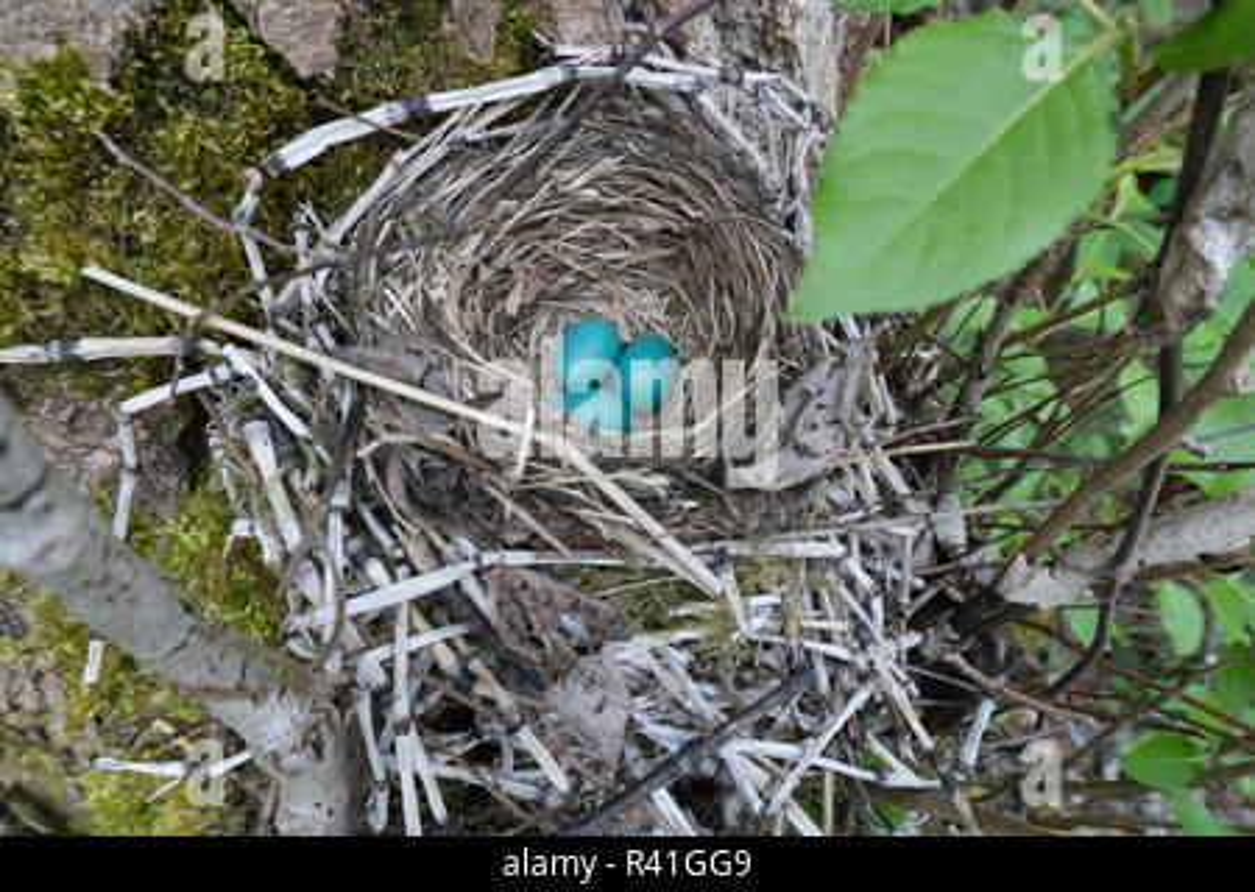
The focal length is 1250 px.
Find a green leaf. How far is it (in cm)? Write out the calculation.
Pixel: (955, 168)
Edges: (787, 316), (1108, 37)
Size in the image = sqrt((1108 - 787)^2 + (316 - 37)^2) = 425 px
Actual size ≈ 8.6 cm
Distance from the camera = focal length * actual size / size in the image = 1250 * 8.6 / 425 = 25.3 cm
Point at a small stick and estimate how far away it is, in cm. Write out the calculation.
Pixel: (687, 756)
Edges: (559, 834), (812, 673)
Size in the image = sqrt((812 - 559)^2 + (834 - 673)^2) = 300 px
Actual size ≈ 9.2 cm
Distance from the camera = focal length * actual size / size in the image = 1250 * 9.2 / 300 = 38.3 cm
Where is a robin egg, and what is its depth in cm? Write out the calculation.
Pixel: (648, 372)
Edges: (640, 411), (653, 335)
Size in the image = sqrt((653 - 640)^2 + (411 - 335)^2) = 77 px
Actual size ≈ 3.1 cm
Distance from the camera = focal length * actual size / size in the image = 1250 * 3.1 / 77 = 50.3 cm
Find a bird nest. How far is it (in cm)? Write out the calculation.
Pixel: (545, 533)
Edges: (444, 98), (720, 826)
Size in the image = sqrt((720 - 444)^2 + (826 - 98)^2) = 779 px
Actual size ≈ 25.5 cm
Distance from the camera = focal length * actual size / size in the image = 1250 * 25.5 / 779 = 40.9 cm
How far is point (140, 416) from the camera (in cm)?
39.8
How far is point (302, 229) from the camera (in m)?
0.406
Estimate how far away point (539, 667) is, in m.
0.389
